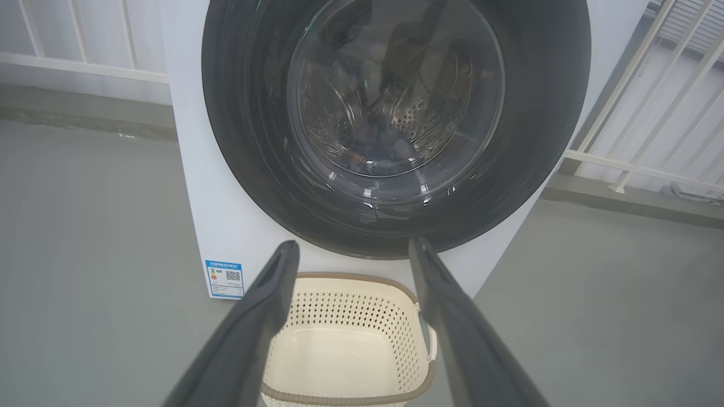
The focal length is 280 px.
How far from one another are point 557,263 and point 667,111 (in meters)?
1.095

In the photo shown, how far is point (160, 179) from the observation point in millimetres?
857

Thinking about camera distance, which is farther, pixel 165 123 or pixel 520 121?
pixel 165 123

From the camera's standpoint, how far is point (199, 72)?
354 millimetres

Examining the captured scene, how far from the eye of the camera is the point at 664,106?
4.120 ft

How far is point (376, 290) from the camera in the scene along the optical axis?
556 mm

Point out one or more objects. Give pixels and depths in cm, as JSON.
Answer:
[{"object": "basket", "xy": [350, 280], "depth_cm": 54.6}]

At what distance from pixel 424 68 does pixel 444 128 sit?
3.67 inches

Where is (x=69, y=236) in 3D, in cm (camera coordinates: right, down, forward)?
(-69.4, 9.3, 62.2)

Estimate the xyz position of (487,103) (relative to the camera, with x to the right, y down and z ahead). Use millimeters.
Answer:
(171, -128, 375)

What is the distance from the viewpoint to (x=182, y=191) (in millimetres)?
828

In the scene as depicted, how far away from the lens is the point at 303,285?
0.530m

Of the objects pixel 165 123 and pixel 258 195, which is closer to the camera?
pixel 258 195

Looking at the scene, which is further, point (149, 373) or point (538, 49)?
point (149, 373)

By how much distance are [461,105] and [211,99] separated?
332 mm

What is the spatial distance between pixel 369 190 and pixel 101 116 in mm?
1072

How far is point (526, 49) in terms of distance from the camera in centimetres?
31.9

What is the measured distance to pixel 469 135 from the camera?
0.408 m
